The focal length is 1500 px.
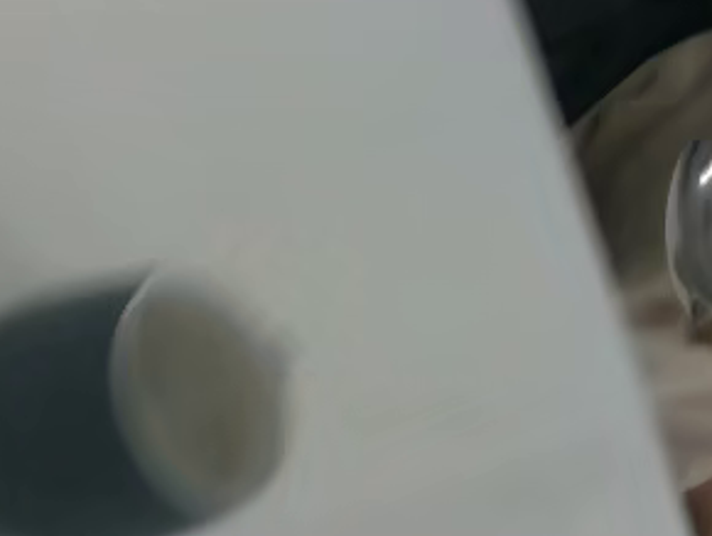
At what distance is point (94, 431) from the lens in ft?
1.420

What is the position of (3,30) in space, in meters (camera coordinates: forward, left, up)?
(0.572, 0.131, 0.088)

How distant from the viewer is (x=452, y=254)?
79.6 cm

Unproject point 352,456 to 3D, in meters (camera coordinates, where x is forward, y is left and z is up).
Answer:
(0.664, 0.002, -0.084)

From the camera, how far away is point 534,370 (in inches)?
32.77

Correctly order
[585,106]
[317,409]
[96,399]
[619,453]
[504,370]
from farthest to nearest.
[585,106] > [619,453] > [504,370] > [317,409] > [96,399]

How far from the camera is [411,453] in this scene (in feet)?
2.311

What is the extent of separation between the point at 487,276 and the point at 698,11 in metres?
0.561

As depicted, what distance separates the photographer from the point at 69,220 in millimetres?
566

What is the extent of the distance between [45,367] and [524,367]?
1.377 feet

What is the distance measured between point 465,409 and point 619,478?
167mm

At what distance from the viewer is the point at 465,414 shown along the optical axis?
2.481 feet

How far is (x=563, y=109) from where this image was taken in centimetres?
125.9

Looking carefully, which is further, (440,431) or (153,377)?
(440,431)

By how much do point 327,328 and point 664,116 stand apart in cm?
61.8

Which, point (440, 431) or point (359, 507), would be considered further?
point (440, 431)

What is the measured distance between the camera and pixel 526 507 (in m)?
0.777

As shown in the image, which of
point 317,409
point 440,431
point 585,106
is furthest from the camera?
point 585,106

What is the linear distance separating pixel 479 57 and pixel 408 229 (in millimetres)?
176

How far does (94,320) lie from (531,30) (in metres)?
0.865

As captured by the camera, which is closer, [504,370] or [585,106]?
[504,370]

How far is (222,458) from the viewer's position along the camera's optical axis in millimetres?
452

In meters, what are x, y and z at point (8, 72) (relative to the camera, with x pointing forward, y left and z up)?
(0.567, 0.129, 0.072)
